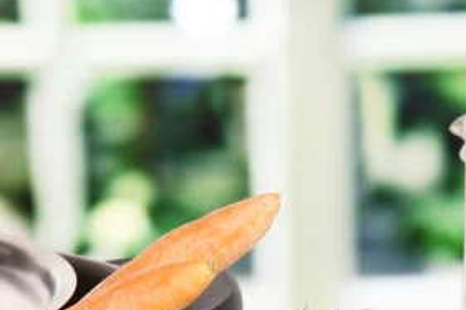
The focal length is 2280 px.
The orange carrot at (208, 237) and the spot at (136, 302) sit about 0.052 m from each other.
The spot at (10, 279) and the spot at (223, 239) sit about 0.105 m from each other.
The orange carrot at (208, 237) sits 0.995 m from the camera.
Measured from the camera, the spot at (136, 302) is 0.965 m away.
The range from the camera to the spot at (10, 279) is 1.032 m.
